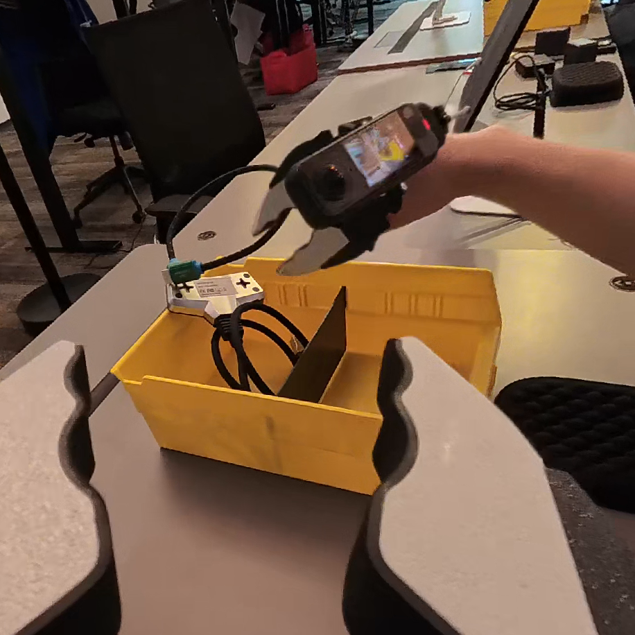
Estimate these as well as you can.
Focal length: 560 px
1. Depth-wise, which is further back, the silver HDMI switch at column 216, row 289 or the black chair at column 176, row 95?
the black chair
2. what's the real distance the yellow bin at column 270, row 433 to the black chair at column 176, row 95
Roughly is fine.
about 131 centimeters
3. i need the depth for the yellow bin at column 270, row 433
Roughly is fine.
about 43 centimeters
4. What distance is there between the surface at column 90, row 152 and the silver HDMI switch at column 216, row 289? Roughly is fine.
about 416 centimeters
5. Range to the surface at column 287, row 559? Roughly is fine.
about 41 centimeters
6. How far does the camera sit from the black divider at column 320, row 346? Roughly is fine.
about 53 centimeters
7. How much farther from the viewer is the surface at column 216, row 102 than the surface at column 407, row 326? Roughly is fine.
about 103 centimeters
